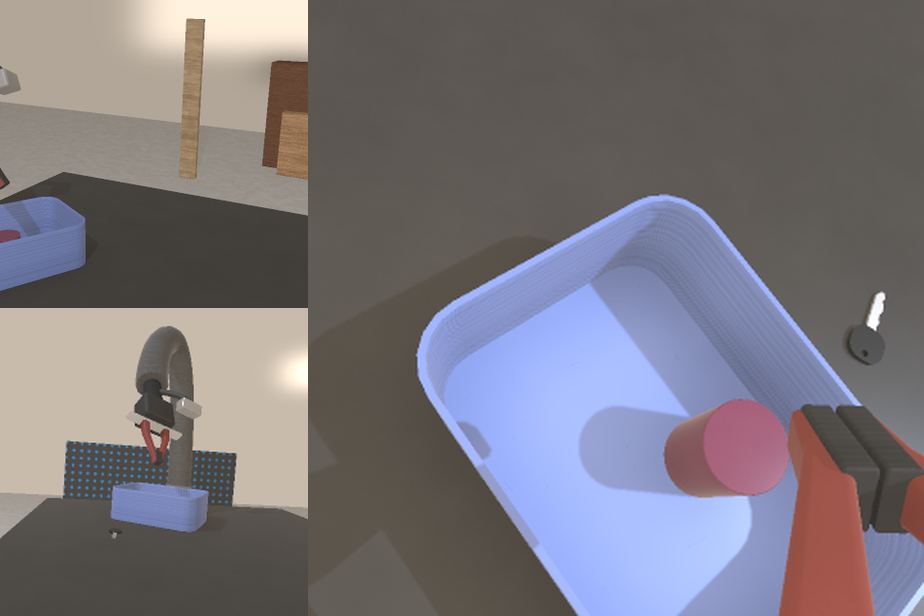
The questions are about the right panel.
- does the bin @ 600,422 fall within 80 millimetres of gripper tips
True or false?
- false
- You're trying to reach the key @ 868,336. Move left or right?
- right
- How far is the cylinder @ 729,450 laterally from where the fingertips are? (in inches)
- left: 0.6 inches
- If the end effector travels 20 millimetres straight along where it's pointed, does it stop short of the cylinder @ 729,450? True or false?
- true
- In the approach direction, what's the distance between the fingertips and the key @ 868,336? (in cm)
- 14.5 centimetres
